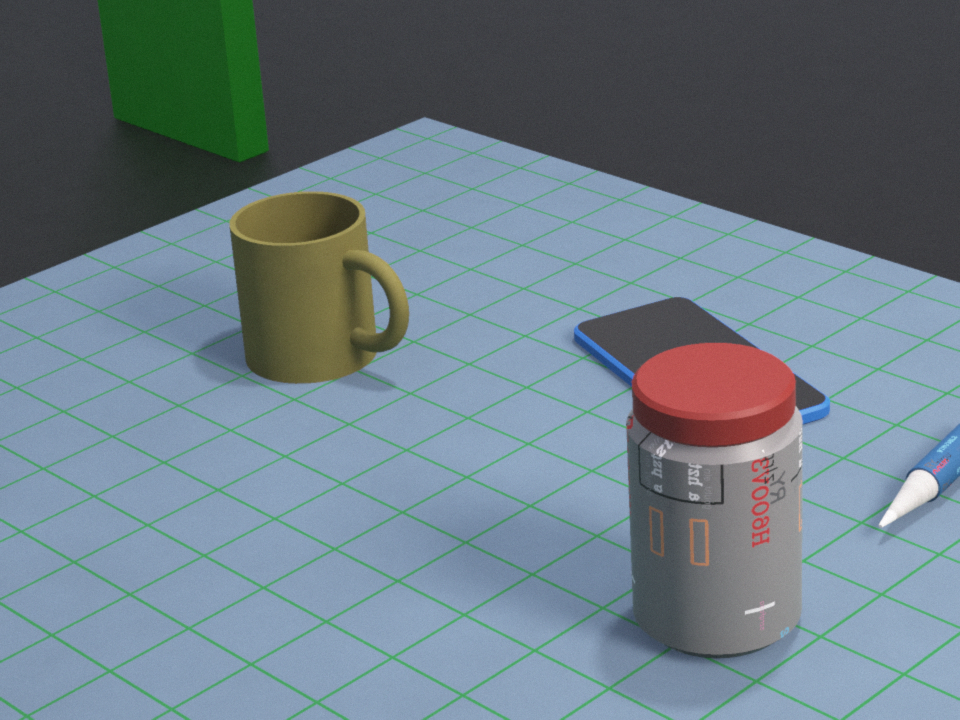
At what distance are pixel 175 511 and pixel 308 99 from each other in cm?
318.8

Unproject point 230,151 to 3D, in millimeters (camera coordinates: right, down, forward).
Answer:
(-428, -358, 3941)

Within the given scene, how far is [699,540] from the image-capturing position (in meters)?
0.902

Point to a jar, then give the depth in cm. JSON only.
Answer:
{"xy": [715, 499], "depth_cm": 89.2}

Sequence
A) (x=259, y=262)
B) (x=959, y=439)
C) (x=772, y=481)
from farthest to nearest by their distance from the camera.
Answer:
(x=259, y=262), (x=959, y=439), (x=772, y=481)

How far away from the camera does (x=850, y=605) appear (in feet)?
3.155

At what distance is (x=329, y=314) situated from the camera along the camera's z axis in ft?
3.807

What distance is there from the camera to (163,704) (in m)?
0.928

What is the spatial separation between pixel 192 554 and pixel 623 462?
207 mm

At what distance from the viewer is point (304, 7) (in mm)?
4690

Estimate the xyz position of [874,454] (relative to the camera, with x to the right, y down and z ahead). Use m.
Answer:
(0.185, 0.044, 1.074)

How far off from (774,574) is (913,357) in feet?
0.911

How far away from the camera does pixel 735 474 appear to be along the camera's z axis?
0.888 metres

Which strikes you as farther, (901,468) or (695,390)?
(901,468)

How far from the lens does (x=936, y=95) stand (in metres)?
4.026

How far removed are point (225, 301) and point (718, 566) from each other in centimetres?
44.7

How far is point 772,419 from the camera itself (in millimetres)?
888

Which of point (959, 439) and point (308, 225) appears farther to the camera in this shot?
point (308, 225)
